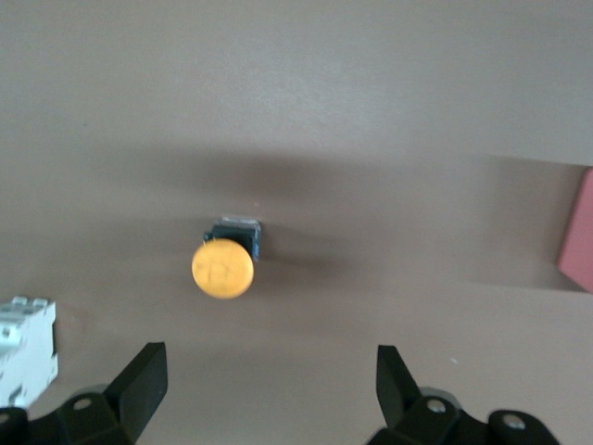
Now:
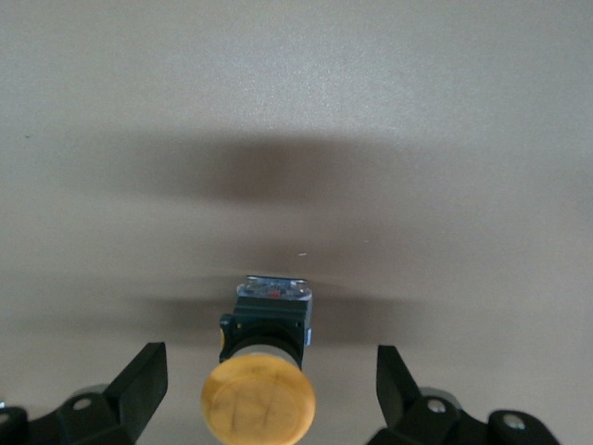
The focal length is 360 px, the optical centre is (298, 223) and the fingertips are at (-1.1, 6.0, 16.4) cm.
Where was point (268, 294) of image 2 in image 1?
[233, 225]
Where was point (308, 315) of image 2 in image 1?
[256, 236]
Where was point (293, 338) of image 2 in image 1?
[246, 244]
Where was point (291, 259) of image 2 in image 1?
[249, 207]
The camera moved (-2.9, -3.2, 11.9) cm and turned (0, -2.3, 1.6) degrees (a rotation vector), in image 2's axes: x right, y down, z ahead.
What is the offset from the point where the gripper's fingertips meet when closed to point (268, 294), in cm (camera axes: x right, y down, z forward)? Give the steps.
Match in image 1: (233, 225)
Lens distortion: small
With the camera's turn undone = (233, 225) rotated by (0, 2.3, -1.6) degrees = (248, 227)
Shift in y = 227 − 294 = -67 px
Pixels from centre = 227 − 223 = 4 px
Depth = (focal length × move down − pixels from centre × move ahead) / shift = (360 × (-3.2) − 4 × 11.9) / (-67) = (-1152 − 47.6) / (-67) = -1199.6 / (-67) = 17.9 cm
Right of the camera = (x − centre x) × depth / focal length = (268 − 298) × 17.9 / 360 = -1.5 cm
Down from the camera = (y − centre y) × depth / focal length = (294 − 223) × 17.9 / 360 = 3.5 cm
Offset = (right, down, depth) − fingertips = (-1.5, 3.5, 17.9) − (-1.1, 6.0, 16.4) = (-0.4, -2.5, 1.5) cm
Would the fingertips close on that exact spot? no
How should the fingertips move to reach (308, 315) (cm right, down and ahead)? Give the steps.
Match in image 1: (256, 236)
Lens distortion: small
With the camera's turn undone = (256, 236) rotated by (0, 2.3, -1.6) degrees = (271, 237)
Shift in y = 237 − 315 = -78 px
Pixels from centre = 237 − 223 = 14 px
Depth = (focal length × move down − pixels from centre × move ahead) / shift = (360 × (-3.2) − 14 × 11.9) / (-78) = (-1152 − 166.6) / (-78) = -1318.6 / (-78) = 16.9 cm
Right of the camera = (x − centre x) × depth / focal length = (308 − 298) × 16.9 / 360 = 0.5 cm
Down from the camera = (y − centre y) × depth / focal length = (315 − 223) × 16.9 / 360 = 4.3 cm
Offset = (right, down, depth) − fingertips = (0.5, 4.3, 16.9) − (-1.1, 6.0, 16.4) = (1.6, -1.7, 0.5) cm
Would the fingertips close on that exact spot? maybe
